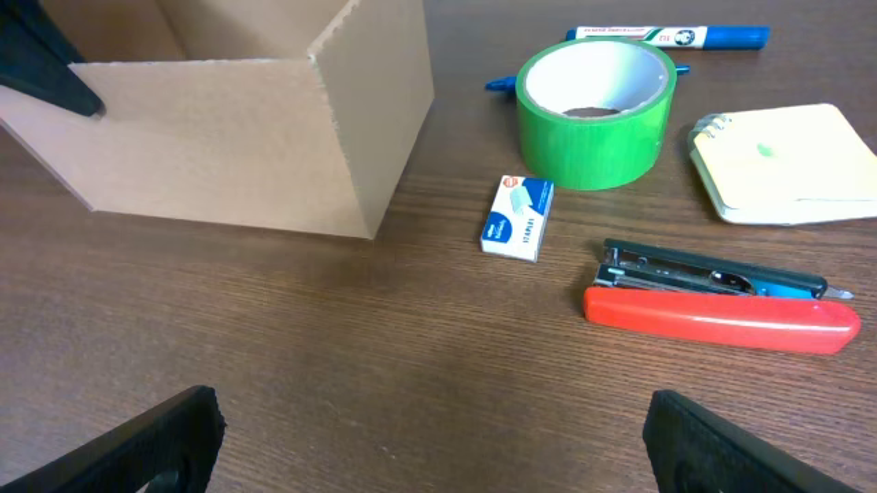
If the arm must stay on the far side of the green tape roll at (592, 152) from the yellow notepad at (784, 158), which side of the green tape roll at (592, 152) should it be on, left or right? left
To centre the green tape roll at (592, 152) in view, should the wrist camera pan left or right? right
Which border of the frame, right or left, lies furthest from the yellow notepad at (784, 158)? left
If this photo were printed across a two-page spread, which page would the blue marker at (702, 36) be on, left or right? right
